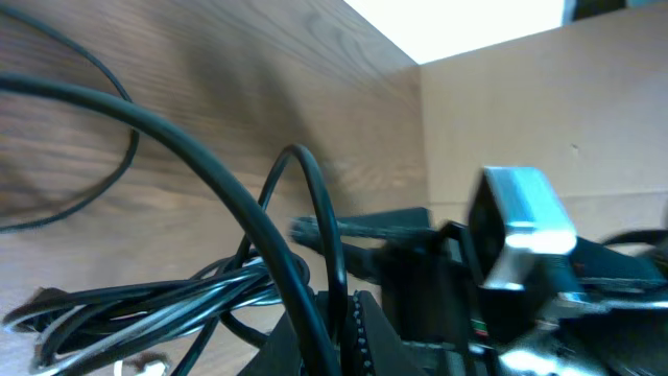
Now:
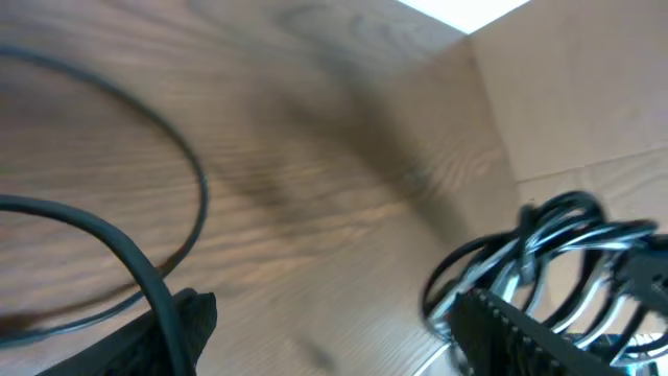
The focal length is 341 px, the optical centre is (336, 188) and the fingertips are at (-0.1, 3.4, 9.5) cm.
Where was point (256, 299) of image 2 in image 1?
[152, 220]
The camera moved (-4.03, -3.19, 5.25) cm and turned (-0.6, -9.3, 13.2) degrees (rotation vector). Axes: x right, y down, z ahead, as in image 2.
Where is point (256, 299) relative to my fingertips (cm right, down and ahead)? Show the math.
Same point in image 1: (152, 220)
Lens distortion: small
Without the rotation = (152, 220) rotated by (0.6, 9.3, -13.2) degrees = (229, 247)
Parallax in y = 247 − 299 = -52 px
Pixels from centre = 247 − 188 = 59 px
Depth = (focal length × move down − pixels from centre × move ahead) ÷ parallax = (341 × (-3.19) − 59 × 5.25) ÷ (-52) = (-1087.79 − 309.75) ÷ (-52) = -1397.54 ÷ (-52) = 26.9 cm
Right of the camera = (x − centre x) × depth ÷ focal length = (256 − 336) × 26.9 ÷ 341 = -6.3 cm
Down from the camera = (y − centre y) × depth ÷ focal length = (299 − 188) × 26.9 ÷ 341 = 8.8 cm
Offset = (right, down, depth) − fingertips = (-6.3, 8.8, 26.9) − (-0.1, 3.4, 9.5) = (-6.2, 5.4, 17.4) cm
Would closing now pinch that exact spot? no
